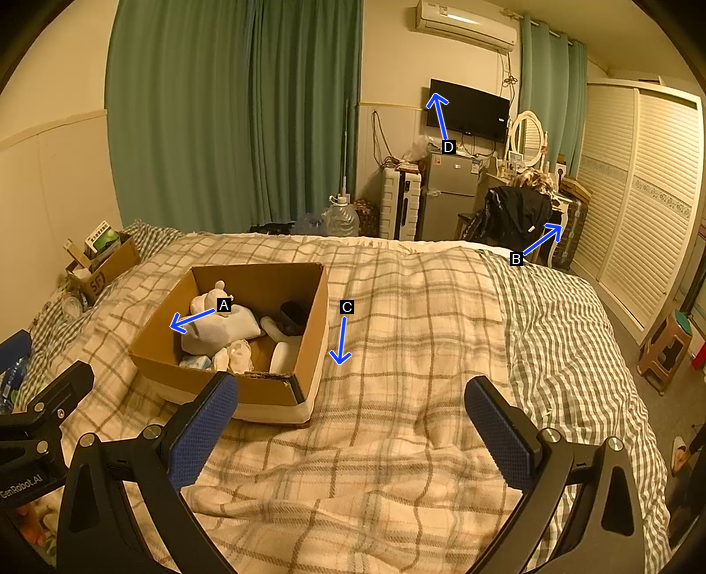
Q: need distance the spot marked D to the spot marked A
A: about 223.4 cm
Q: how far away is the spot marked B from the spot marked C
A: about 230.1 cm
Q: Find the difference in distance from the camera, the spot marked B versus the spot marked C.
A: about 134.3 cm
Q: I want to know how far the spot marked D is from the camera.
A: about 161.0 cm
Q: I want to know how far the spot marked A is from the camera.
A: about 31.8 cm
